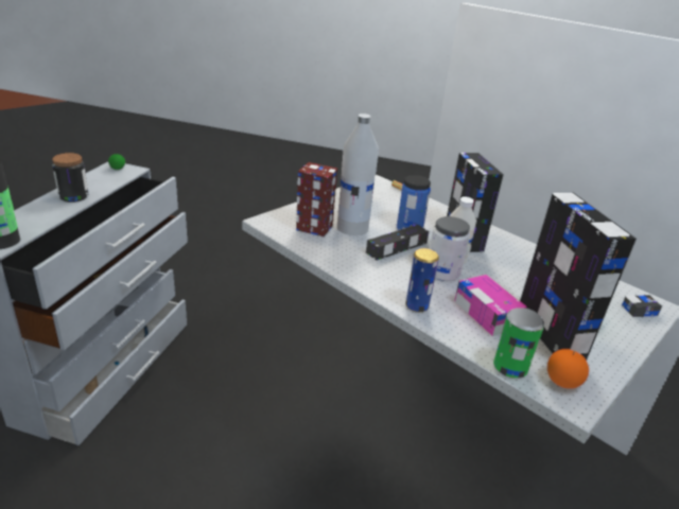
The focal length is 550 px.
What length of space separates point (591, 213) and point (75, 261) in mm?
1320

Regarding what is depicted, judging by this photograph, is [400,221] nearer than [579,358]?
No

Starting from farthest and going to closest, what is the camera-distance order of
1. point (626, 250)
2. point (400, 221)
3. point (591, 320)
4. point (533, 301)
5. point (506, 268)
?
point (400, 221), point (506, 268), point (533, 301), point (591, 320), point (626, 250)

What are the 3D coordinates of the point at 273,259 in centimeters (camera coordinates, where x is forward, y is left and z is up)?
(281.0, 34.0, -2.4)

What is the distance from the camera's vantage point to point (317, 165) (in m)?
1.409

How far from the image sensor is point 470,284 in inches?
46.94

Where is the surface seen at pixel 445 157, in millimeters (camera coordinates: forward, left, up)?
(2029, -391, 360)

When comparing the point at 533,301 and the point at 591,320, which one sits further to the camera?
the point at 533,301

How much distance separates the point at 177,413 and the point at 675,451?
1747 millimetres

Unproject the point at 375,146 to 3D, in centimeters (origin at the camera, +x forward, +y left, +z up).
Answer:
(135.6, -8.8, 26.6)

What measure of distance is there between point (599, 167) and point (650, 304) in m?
0.568

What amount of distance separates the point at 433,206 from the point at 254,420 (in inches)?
37.57

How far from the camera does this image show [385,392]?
81.02 inches

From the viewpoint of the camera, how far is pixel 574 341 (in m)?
1.034

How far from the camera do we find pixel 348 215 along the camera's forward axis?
1.432m

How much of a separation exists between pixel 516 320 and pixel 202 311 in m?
1.691

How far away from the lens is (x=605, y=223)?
97.3 cm

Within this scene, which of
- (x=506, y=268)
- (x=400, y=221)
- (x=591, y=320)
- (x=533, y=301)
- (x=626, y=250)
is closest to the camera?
(x=626, y=250)

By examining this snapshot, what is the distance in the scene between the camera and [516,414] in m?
2.018

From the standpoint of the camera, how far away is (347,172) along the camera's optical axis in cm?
137.9

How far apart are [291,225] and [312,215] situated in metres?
0.090

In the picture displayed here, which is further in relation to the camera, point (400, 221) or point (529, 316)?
point (400, 221)

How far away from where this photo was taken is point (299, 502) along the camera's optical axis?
1640 mm
